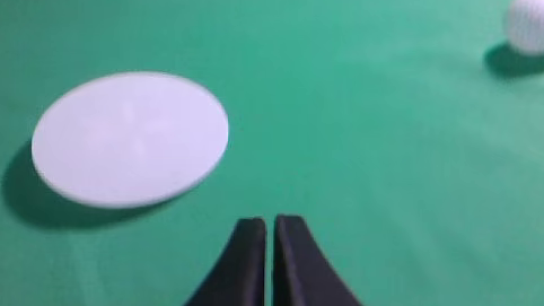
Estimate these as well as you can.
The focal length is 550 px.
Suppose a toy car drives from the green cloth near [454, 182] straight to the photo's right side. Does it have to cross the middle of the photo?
No
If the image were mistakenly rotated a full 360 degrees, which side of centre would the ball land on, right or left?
Right
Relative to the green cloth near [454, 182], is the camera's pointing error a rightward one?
No
